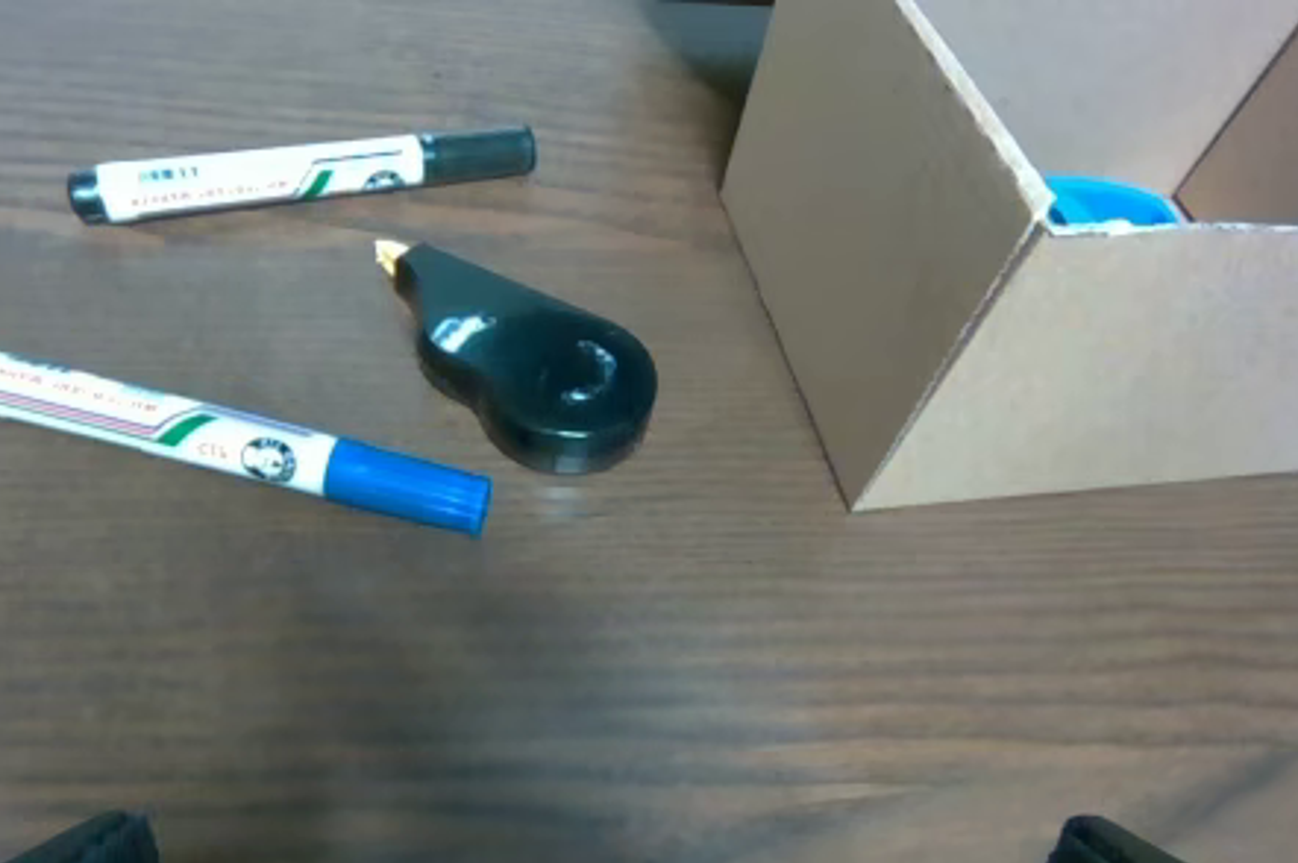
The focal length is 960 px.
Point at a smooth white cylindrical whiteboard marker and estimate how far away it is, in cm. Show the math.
Position in the image: (121, 192)
Opposite edges: (68, 197), (536, 153)
Span in pixels = √((536 - 68)² + (197 - 153)²) = 470 px
Actual span ≈ 14.0 cm
Depth = focal length · actual span / span in pixels = 960 · 14.0 / 470 = 28.6 cm
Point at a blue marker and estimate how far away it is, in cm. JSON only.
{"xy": [171, 427], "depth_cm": 22.6}
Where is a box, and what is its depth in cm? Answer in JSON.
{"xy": [1029, 353], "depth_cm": 21.1}
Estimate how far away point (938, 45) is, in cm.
20.5
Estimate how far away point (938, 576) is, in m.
0.25
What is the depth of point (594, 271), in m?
0.30
